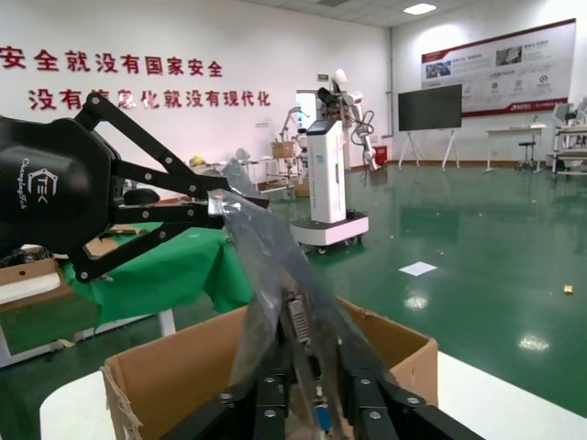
Could you work out the distance between point (337, 99) and point (260, 124) (m)?

Point (337, 99) and point (260, 124) are 3.17 metres apart.

Point (522, 294) nearer to the lens than point (178, 60)?

yes

Camera-to-point (463, 384) range (m)?

The distance between the camera and point (463, 384) comes out to 0.55 metres.

